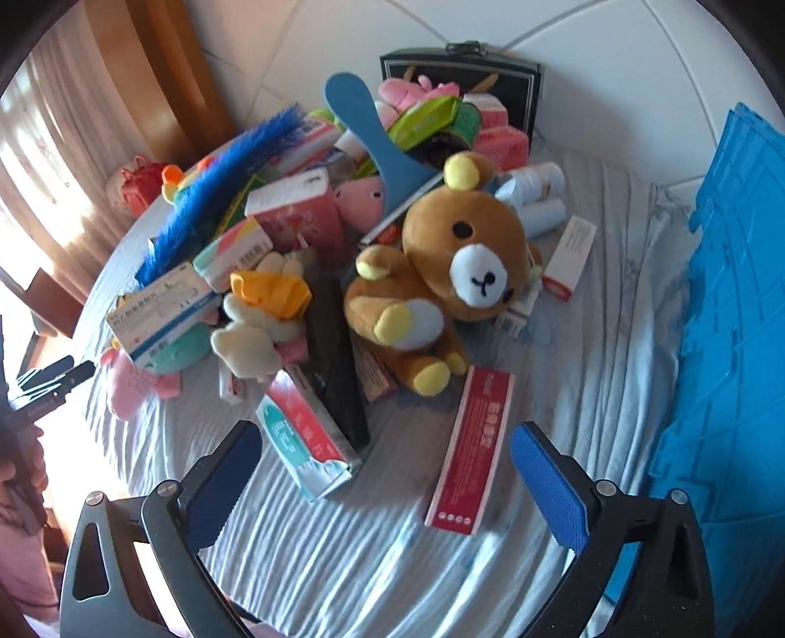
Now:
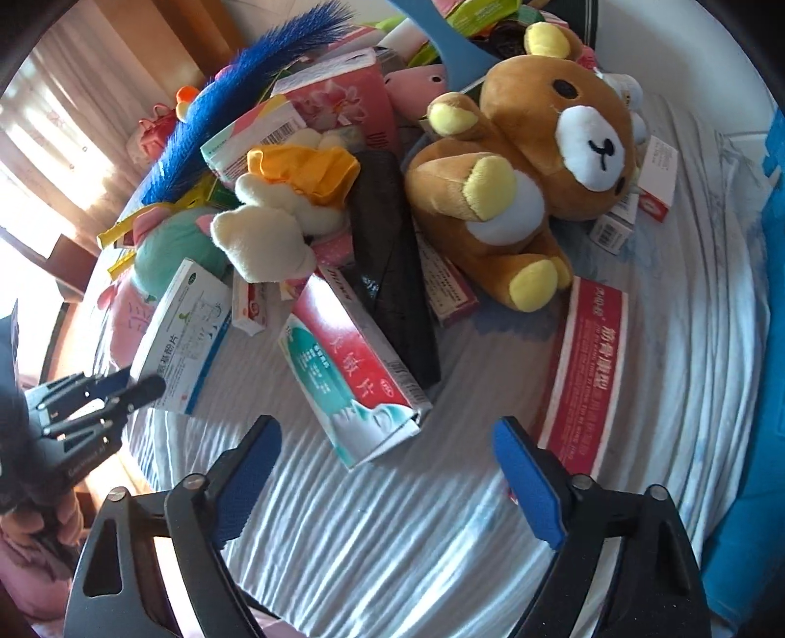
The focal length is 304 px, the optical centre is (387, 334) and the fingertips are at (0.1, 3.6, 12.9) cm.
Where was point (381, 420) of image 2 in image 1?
[329, 470]
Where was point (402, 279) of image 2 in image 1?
[341, 376]
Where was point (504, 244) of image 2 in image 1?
[413, 349]
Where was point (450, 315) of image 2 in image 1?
[377, 397]
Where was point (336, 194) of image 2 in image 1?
[296, 313]
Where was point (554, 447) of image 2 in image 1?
[448, 488]
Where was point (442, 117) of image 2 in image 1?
[364, 271]
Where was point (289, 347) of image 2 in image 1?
[265, 419]
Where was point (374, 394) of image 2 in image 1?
[323, 453]
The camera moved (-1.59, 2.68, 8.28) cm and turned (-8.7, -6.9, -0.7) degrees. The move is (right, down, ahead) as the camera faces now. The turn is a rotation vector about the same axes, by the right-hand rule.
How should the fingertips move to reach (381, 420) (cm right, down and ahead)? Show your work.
Match in image 1: (329, 470)
Lens distortion: too large to triangulate
Depth by eye ≈ 14.5 cm
Right of the camera = (x − centre x) × depth ÷ focal length = (381 − 387) × 14.5 ÷ 304 = -0.3 cm
Down from the camera = (y − centre y) × depth ÷ focal length = (420 − 334) × 14.5 ÷ 304 = 4.1 cm
Offset = (right, down, depth) − fingertips = (-0.3, 4.1, 14.5) − (0.1, 3.6, 12.9) = (-0.4, 0.5, 1.6) cm
Would closing now pinch that exact spot? maybe
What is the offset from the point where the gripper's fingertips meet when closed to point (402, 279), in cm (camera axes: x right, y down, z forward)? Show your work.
Match in image 1: (341, 376)
Lens distortion: small
Corrected for the turn = (341, 376) rotated by (8.7, 6.9, 0.7) degrees = (378, 329)
Disparity in y = 329 − 279 = 50 px
Pixels from centre = 329 − 334 = -5 px
Depth = (focal length × move down − pixels from centre × move ahead) ÷ disparity = (304 × 2.68 − (-5) × 8.28) ÷ 50 = (814.72 − (-41.4)) ÷ 50 = 856.12 ÷ 50 = 17.1 cm
Right of the camera = (x − centre x) × depth ÷ focal length = (402 − 387) × 17.1 ÷ 304 = 0.8 cm
Down from the camera = (y − centre y) × depth ÷ focal length = (279 − 334) × 17.1 ÷ 304 = -3.1 cm
Offset = (right, down, depth) − fingertips = (0.8, -3.1, 17.1) − (0.1, 3.6, 12.9) = (0.7, -6.7, 4.2) cm
Would closing now pinch that exact spot? no
